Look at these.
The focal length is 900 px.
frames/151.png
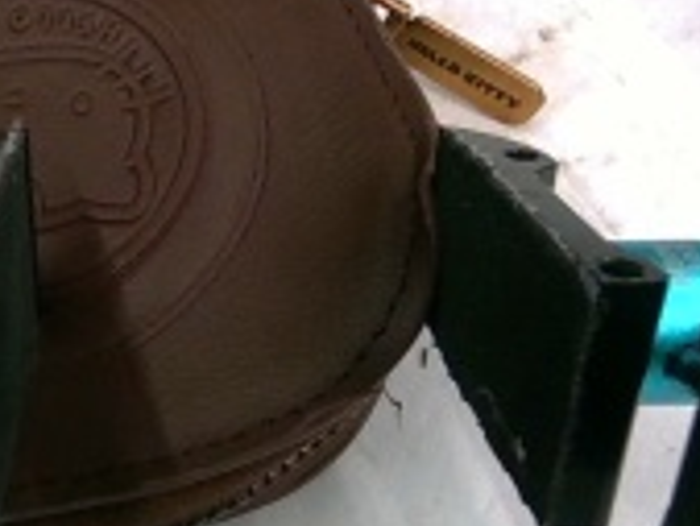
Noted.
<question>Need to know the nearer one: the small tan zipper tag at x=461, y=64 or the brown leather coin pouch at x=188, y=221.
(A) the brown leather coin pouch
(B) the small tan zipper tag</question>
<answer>A</answer>
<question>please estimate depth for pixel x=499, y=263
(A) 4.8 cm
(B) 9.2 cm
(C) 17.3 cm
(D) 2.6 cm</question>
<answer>B</answer>
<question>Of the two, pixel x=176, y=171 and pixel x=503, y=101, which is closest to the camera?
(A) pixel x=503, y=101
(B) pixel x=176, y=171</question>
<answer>B</answer>
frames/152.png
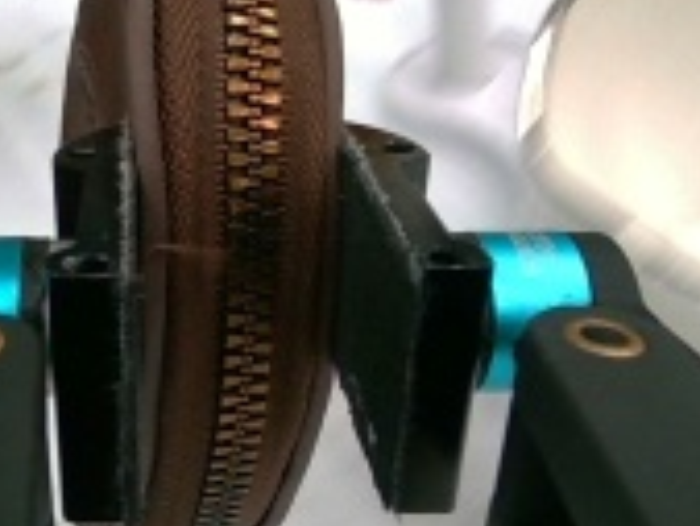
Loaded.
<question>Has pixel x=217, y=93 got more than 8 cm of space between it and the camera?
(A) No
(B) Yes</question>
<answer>B</answer>
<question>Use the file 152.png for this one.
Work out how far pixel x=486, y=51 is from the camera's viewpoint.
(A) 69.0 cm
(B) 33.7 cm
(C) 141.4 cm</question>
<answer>B</answer>
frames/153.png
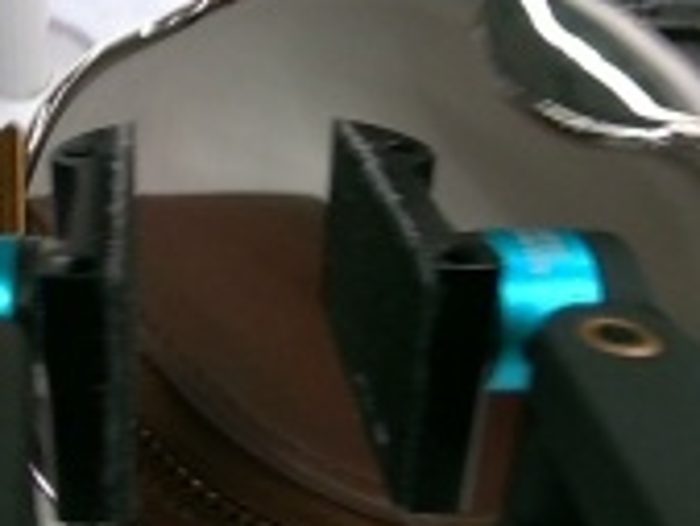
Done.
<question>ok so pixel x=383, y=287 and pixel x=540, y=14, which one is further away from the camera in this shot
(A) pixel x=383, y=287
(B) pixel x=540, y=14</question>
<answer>B</answer>
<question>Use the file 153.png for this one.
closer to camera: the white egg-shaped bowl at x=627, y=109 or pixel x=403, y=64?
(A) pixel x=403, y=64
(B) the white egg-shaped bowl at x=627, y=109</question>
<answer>B</answer>
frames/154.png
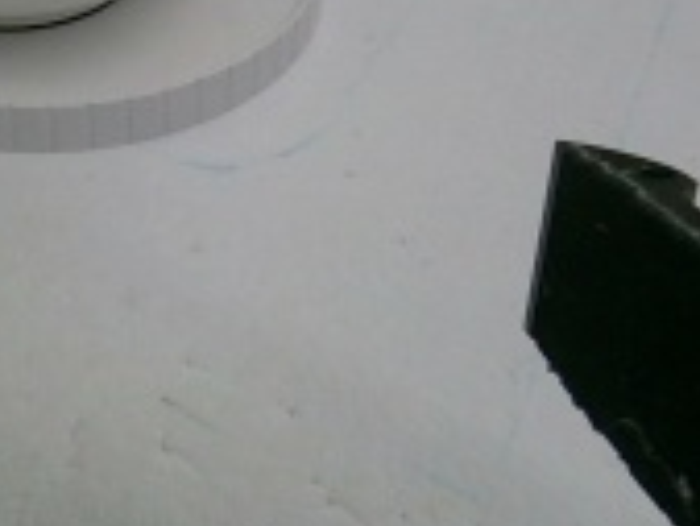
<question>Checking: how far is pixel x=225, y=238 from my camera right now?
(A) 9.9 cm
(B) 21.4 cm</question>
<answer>B</answer>
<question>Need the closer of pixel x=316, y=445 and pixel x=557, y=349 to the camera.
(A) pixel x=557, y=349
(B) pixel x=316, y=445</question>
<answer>A</answer>
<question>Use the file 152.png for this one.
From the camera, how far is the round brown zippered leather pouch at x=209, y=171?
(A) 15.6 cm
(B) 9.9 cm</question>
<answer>B</answer>
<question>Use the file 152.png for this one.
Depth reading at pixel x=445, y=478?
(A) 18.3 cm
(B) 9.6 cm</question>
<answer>B</answer>
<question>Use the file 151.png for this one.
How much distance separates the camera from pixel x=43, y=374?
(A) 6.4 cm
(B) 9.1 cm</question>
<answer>B</answer>
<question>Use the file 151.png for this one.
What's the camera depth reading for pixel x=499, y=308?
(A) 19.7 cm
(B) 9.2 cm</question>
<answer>B</answer>
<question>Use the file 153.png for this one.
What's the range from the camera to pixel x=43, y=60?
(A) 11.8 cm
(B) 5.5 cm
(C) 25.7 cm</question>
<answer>C</answer>
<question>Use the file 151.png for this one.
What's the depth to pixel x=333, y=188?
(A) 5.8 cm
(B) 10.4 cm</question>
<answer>B</answer>
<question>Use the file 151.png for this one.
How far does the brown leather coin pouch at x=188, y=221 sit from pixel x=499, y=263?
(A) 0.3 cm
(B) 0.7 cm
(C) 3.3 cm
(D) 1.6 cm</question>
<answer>C</answer>
